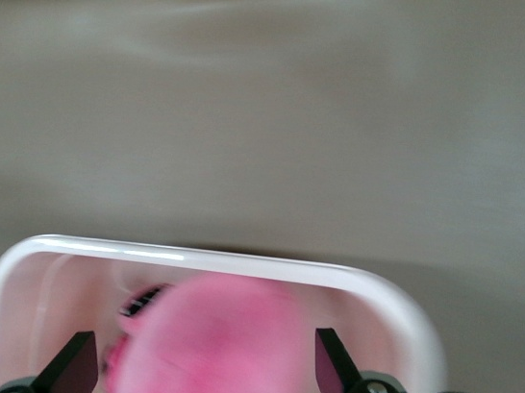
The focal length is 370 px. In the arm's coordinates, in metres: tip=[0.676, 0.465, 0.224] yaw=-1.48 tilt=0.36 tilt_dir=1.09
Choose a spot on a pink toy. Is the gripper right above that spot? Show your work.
Pink toy: at (208, 356)
Spot straight below the gripper: (260, 295)
Error right in the picture ≈ -0.029 m
Error up in the picture ≈ -0.036 m
Picture right, in the arm's axes = (cos(yaw), sin(yaw)) = (cos(-1.48), sin(-1.48)) = (0.091, -0.996)
Picture up, in the arm's axes = (-sin(yaw), cos(yaw)) = (0.996, 0.091)
Move = error right × picture right + error up × picture up = -0.029 × (0.091, -0.996) + (-0.036) × (0.996, 0.091) = (-0.038, 0.026) m
Goal = tip + move = (0.676, 0.465) + (-0.038, 0.026) = (0.638, 0.491) m
Distance to move = √((-0.038)² + 0.026²) = 0.046 m
Lined up (within 0.02 m)? 0.046 ≥ 0.02, so no
